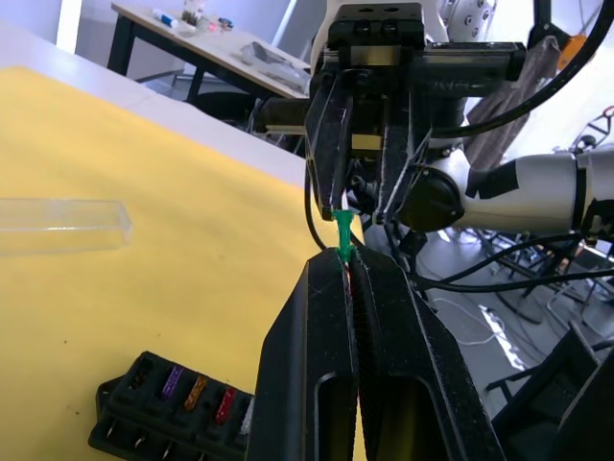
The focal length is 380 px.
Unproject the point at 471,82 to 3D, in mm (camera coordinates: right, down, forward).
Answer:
(70, -63, 157)

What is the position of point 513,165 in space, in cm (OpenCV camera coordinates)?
(18.0, -5.8, 32.2)

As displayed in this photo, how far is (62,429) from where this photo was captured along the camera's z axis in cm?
19.4

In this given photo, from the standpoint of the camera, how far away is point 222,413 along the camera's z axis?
7.87 inches

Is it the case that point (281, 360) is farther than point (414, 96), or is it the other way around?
point (414, 96)

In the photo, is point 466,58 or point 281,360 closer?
point 281,360

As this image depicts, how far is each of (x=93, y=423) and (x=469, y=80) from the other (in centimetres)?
24.8

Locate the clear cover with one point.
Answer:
(62,226)

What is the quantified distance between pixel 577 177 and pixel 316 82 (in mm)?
255

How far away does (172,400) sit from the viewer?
197mm

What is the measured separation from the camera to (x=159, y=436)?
0.609 ft

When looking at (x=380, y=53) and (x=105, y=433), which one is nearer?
(x=380, y=53)

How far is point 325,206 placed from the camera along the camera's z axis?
118mm

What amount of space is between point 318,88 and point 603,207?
0.262 metres

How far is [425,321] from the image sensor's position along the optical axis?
0.222 ft

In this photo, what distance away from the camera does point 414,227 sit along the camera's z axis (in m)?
0.349

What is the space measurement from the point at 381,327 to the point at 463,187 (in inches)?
11.70

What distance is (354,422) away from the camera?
61 millimetres
